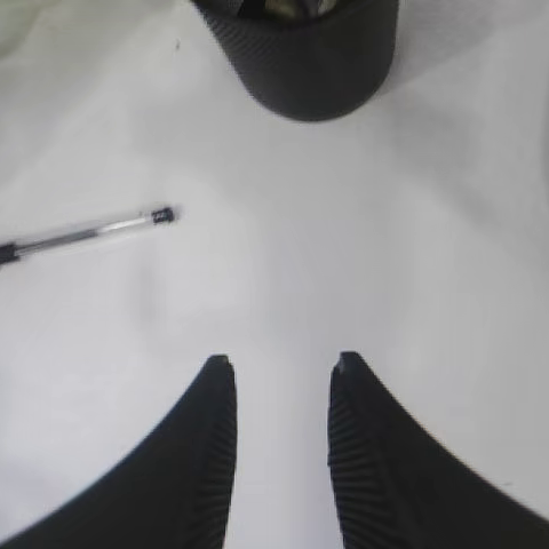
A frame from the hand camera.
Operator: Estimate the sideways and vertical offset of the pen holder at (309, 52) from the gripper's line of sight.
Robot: 0.013 m right, 0.057 m up
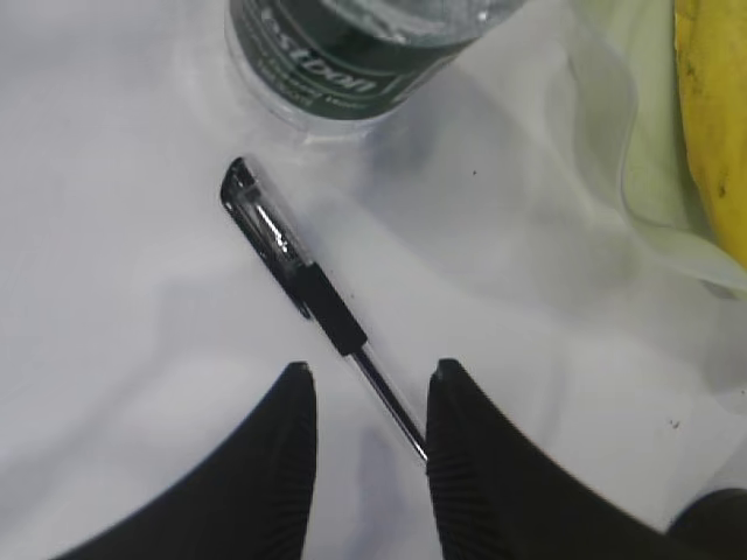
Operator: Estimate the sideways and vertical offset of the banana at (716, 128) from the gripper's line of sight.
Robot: 0.124 m right, 0.031 m up
